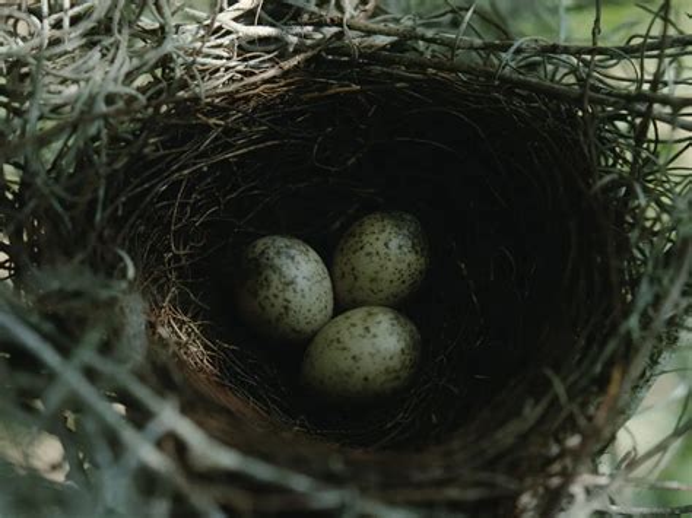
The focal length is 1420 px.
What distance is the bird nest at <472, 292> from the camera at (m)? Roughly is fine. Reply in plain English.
The camera is separated from the bird nest at <472, 292> by 0.28 metres.

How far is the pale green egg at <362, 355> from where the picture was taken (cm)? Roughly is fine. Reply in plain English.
In camera coordinates, the pale green egg at <362, 355> has a depth of 27 centimetres.

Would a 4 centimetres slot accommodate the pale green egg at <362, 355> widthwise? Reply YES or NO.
YES

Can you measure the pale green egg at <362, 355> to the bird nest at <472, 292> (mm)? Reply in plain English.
The pale green egg at <362, 355> and the bird nest at <472, 292> are 28 millimetres apart.

